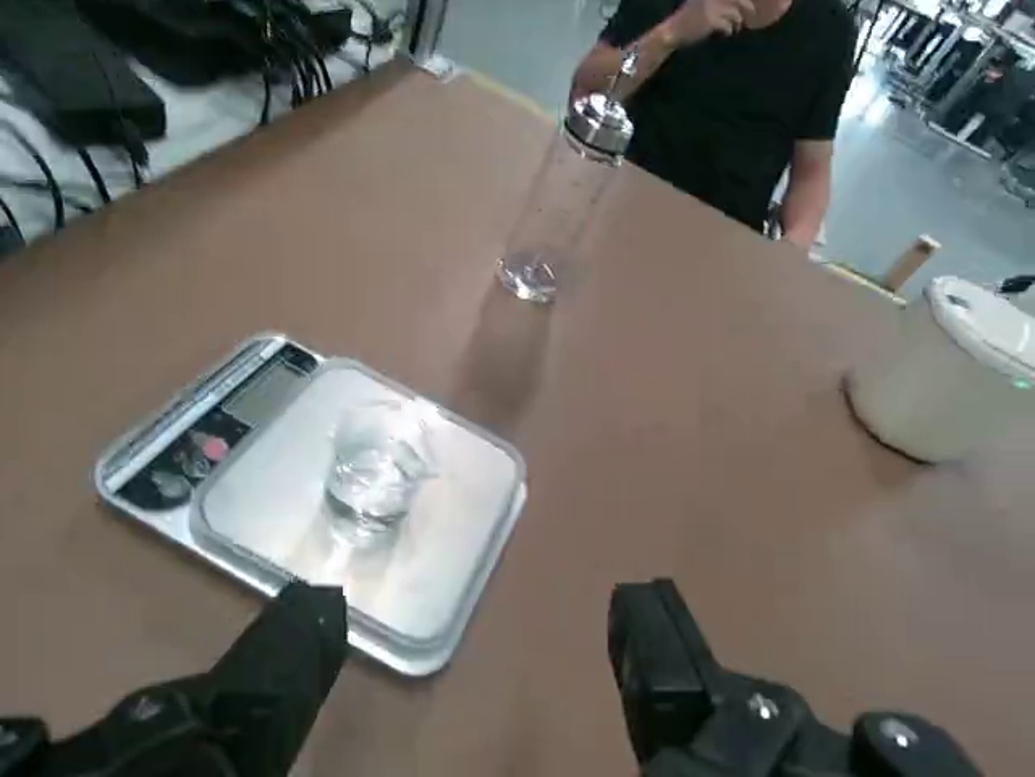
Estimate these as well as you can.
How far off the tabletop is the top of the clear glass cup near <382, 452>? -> 4.0 cm.
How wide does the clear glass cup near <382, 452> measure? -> 6.0 cm.
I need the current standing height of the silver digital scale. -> 3.4 cm.
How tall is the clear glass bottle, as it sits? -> 17.1 cm.
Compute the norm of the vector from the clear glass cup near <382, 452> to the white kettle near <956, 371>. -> 50.6 cm.
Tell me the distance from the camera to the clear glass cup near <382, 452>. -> 36.3 cm.
